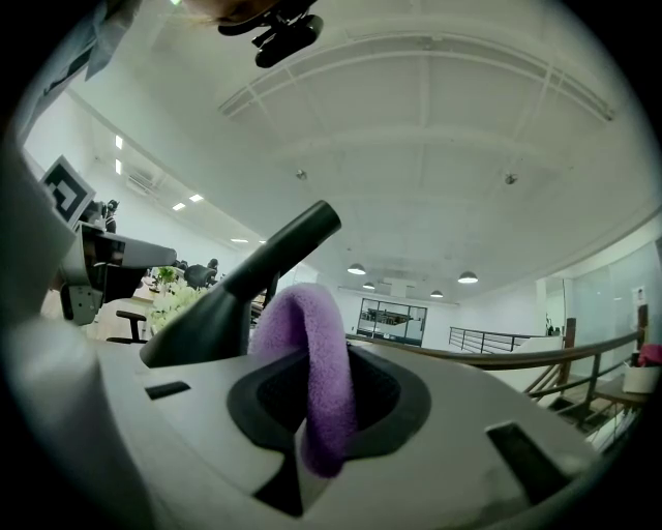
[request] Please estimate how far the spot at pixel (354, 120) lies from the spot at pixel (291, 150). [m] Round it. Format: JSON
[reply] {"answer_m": 1.3}
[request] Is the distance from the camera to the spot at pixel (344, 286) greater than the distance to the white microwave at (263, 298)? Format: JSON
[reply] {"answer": null}
